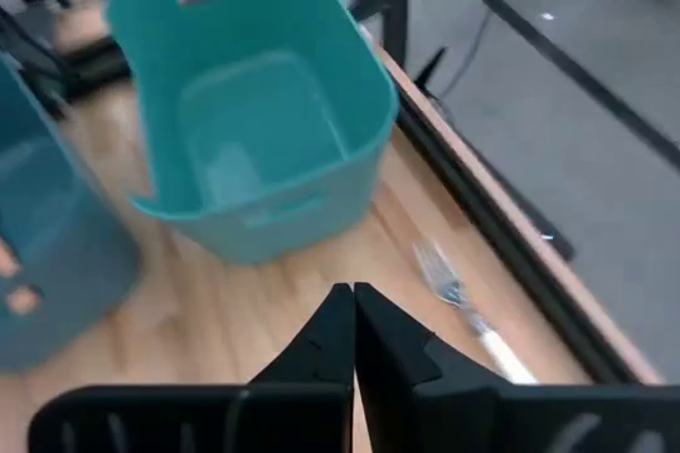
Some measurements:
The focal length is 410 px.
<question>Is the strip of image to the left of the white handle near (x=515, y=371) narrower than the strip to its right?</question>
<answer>No</answer>
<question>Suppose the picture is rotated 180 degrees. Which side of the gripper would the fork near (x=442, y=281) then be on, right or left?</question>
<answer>Left</answer>
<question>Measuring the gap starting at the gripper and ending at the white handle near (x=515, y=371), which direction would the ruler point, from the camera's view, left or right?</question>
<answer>Right</answer>
